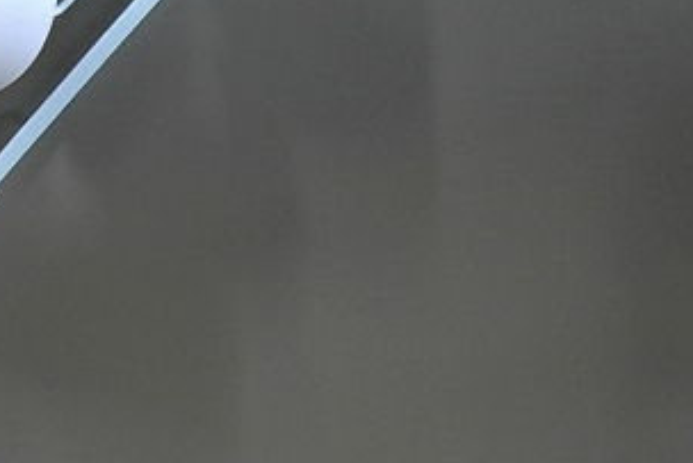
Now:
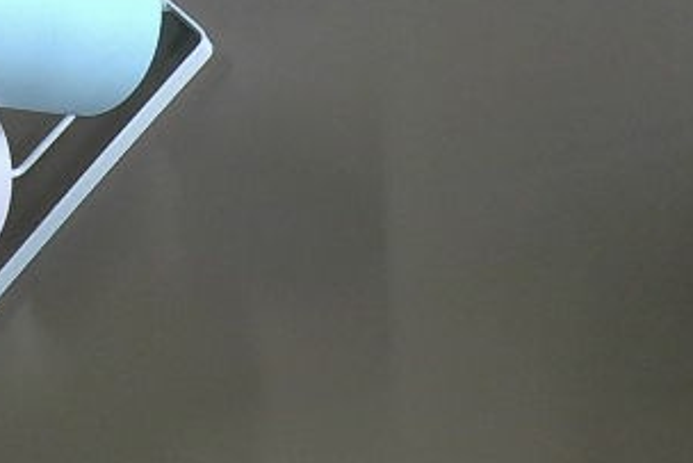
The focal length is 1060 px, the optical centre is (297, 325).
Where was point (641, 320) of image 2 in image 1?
[691, 156]
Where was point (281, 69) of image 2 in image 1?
out of view
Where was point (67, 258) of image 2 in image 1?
[105, 99]
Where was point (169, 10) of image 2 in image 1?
out of view
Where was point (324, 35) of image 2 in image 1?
out of view
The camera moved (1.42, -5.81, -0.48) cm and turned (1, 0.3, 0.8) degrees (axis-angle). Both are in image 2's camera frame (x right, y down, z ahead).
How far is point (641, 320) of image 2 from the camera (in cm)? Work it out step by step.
Same point in image 1: (691, 156)
Lens distortion: small
Corrected for the turn = (691, 156) rotated by (-1, -0.3, -0.8) degrees = (681, 170)
Parallax in y = 170 - 320 = -150 px
Pixels from centre = 170 - 325 = -155 px
Depth = (focal length * move down - pixels from centre * move ahead) / parallax = (1060 * (-5.81) - (-155) * (-0.48)) / (-150) = (-6158.6 - 74.4) / (-150) = -6233 / (-150) = 41.6 cm
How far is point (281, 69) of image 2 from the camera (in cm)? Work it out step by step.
Same point in image 1: out of view, so can't triangulate
Depth: about 45.1 cm
